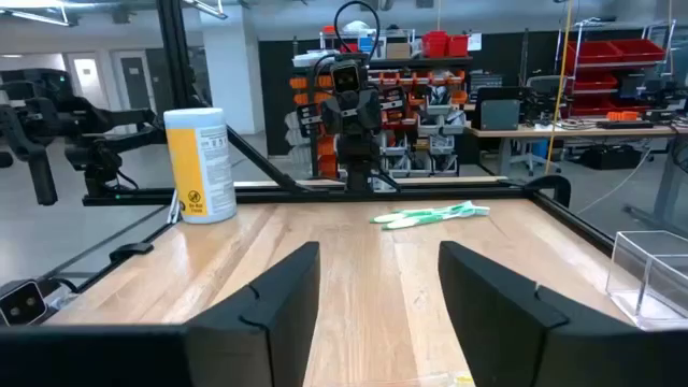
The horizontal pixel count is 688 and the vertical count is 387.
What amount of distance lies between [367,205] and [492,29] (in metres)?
5.038

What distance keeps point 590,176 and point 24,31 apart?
302.45 inches

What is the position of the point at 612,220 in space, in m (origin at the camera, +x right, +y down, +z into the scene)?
(2.092, 0.209, 2.671)

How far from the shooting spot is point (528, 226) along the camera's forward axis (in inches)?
23.79

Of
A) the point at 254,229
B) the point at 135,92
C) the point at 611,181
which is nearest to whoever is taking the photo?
the point at 254,229

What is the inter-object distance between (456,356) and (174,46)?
2.390ft

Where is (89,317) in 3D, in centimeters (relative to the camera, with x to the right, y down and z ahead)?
(-30.2, 14.6, 40.2)

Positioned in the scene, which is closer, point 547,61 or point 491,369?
point 491,369

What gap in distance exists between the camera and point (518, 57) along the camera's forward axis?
14.981 feet

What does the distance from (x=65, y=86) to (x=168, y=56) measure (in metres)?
0.212

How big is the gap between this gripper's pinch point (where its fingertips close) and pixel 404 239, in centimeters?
48.1

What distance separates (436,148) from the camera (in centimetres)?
234.6

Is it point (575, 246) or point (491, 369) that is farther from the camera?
point (575, 246)

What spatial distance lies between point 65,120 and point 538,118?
2731mm

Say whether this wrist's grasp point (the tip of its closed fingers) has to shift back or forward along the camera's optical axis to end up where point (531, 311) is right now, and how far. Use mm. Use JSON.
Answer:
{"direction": "back", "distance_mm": 47}

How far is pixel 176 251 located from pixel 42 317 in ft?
0.629

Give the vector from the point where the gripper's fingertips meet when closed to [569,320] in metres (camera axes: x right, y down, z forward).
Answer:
(0.028, 0.003, -0.051)

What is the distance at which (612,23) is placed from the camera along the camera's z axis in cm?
456.0

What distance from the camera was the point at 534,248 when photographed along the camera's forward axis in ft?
1.724

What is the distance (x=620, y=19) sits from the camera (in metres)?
4.635

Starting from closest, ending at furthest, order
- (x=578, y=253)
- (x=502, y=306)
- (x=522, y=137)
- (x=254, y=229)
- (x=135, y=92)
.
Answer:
1. (x=502, y=306)
2. (x=578, y=253)
3. (x=254, y=229)
4. (x=522, y=137)
5. (x=135, y=92)

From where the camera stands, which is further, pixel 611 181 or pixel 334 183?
pixel 611 181

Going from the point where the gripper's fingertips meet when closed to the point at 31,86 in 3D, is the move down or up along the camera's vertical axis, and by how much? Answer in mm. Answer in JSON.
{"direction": "up", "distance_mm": 217}

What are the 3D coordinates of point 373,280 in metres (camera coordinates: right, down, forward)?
(0.038, 0.115, 0.463)

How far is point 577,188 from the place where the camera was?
3.390 meters

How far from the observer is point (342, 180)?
876 mm

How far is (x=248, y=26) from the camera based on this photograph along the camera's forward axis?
5.362m
